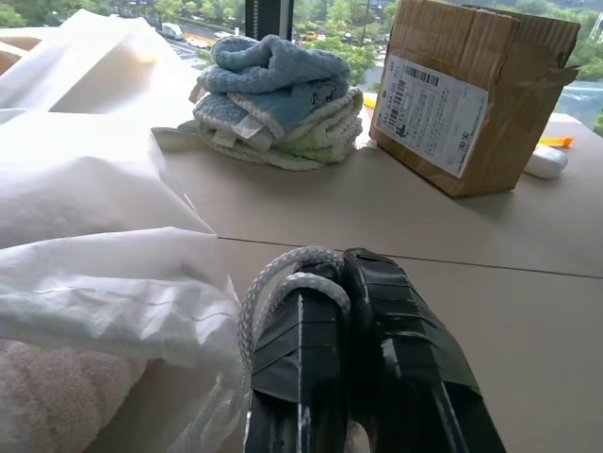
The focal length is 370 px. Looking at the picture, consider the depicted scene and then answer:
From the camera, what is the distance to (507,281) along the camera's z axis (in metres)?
0.23

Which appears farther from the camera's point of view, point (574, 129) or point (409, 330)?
point (574, 129)

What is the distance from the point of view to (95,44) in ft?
1.32

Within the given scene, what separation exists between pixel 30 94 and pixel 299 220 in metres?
0.30

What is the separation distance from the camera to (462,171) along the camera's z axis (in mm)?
303

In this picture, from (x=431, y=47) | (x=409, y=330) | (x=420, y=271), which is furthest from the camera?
(x=431, y=47)

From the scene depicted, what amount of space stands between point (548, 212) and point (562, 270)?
0.267ft

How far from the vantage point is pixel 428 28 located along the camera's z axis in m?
0.30

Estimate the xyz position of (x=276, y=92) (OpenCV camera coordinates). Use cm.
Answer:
(-1.8, -11.4, 31.1)

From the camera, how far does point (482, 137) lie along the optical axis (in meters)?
0.29

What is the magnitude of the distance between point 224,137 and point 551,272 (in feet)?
0.89

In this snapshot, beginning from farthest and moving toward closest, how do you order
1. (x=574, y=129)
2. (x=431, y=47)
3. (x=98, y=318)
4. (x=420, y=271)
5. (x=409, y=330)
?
1. (x=574, y=129)
2. (x=431, y=47)
3. (x=420, y=271)
4. (x=98, y=318)
5. (x=409, y=330)

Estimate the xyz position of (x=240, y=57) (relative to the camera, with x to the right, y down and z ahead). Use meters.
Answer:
(-0.050, -0.149, 0.320)

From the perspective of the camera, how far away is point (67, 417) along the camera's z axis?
10.3 centimetres

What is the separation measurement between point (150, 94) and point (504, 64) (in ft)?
1.10

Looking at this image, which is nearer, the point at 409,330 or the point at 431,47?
the point at 409,330

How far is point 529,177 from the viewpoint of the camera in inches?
14.20

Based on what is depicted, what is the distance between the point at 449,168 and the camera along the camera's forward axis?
31.2 centimetres

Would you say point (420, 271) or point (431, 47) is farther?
point (431, 47)

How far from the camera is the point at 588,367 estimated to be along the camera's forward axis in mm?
183

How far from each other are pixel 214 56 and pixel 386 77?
162 mm

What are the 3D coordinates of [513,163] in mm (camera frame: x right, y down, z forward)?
(184, -55, 315)

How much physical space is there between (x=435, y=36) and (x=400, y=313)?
0.30 metres
